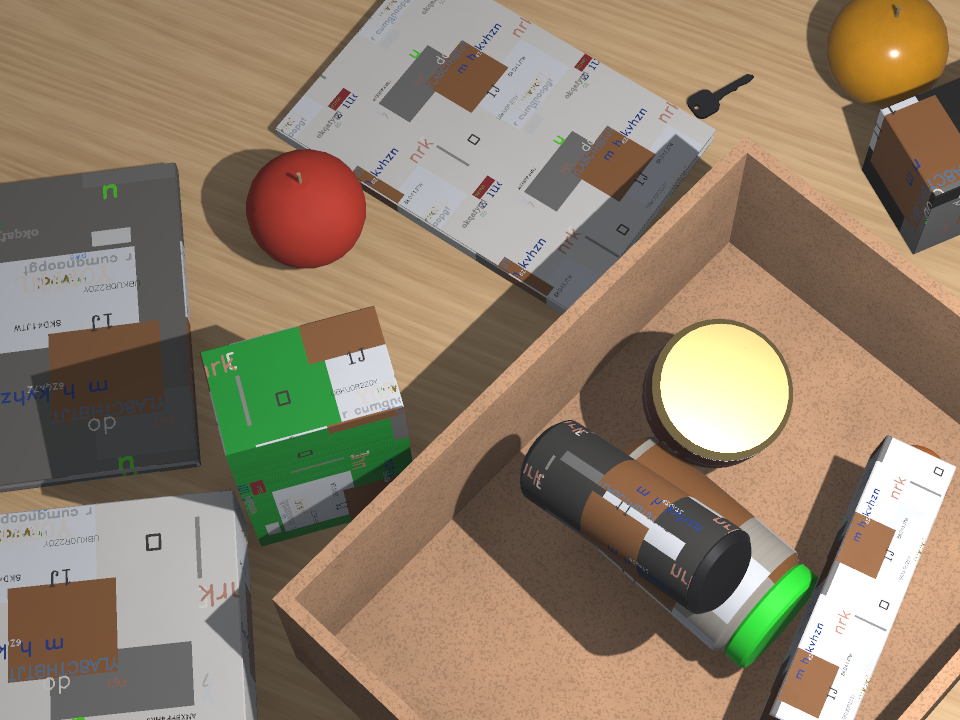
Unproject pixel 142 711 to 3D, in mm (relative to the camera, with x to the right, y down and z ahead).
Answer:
(-192, 200, 1109)

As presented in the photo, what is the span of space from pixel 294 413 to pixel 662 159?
359 mm

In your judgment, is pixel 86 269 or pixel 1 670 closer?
pixel 1 670

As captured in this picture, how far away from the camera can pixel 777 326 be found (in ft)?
4.14

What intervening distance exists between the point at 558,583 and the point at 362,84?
376 mm

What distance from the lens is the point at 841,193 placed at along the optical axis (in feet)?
4.27

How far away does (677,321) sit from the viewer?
4.147 feet

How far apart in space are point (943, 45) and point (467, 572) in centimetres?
46.6

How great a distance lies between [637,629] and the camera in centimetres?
118.1

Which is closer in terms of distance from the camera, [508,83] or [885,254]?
[885,254]

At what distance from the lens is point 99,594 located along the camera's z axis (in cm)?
113.8

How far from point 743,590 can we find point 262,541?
0.30 m

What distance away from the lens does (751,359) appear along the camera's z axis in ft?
3.76

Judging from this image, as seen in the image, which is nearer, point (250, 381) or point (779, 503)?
point (250, 381)

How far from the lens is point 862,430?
1230mm

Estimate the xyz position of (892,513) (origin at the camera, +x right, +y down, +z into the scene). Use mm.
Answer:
(234, 87, 1110)

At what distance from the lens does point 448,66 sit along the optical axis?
1337 millimetres

